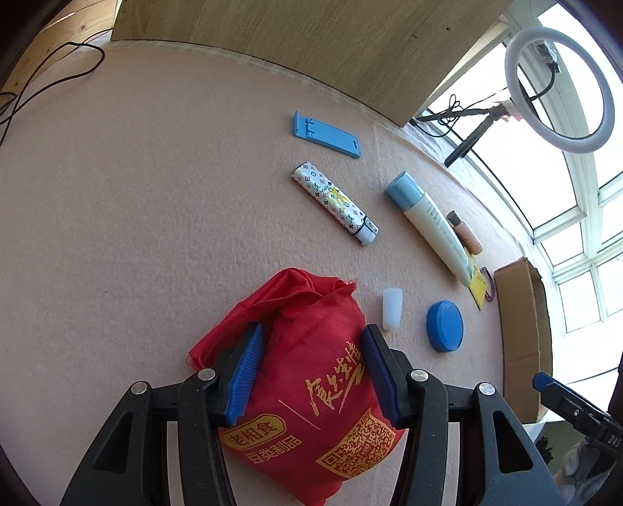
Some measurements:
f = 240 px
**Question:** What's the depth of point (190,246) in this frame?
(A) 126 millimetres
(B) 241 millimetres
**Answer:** A

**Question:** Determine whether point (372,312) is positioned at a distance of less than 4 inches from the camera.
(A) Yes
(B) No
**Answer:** B

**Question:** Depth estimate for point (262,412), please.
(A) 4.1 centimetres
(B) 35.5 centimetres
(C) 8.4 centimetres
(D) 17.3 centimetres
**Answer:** C

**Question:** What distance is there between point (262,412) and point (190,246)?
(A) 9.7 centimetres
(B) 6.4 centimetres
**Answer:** A

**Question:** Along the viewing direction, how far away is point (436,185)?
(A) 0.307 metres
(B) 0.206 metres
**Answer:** A

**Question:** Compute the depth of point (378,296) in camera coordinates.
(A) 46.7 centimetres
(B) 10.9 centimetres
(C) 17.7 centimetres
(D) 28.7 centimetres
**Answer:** C

